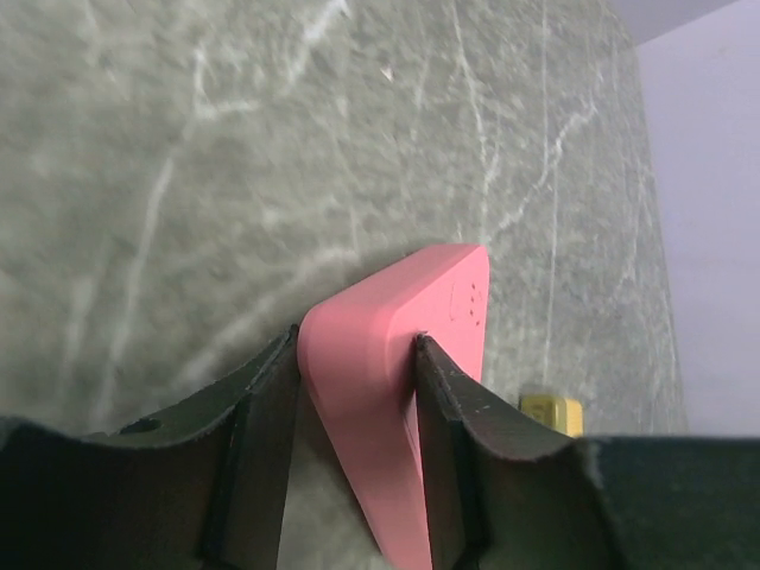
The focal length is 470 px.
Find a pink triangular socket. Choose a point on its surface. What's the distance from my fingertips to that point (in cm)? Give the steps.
Where the fingertips would meet: pixel (359, 343), depth ≈ 14.9 cm
Pink triangular socket: pixel (358, 335), depth ≈ 13.1 cm
Ahead = object depth − fingertip depth = 13.1 − 14.9 = -1.8 cm
Right of the fingertips ≈ 0.0 cm
Down from the fingertips ≈ -0.4 cm
Straight-line distance = √(ahead² + right² + down²) = √((-1.8)² + 0.0² + (-0.4)²) = 1.8 cm
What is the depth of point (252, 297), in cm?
17.4
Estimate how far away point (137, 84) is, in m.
0.153
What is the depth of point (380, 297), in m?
0.147
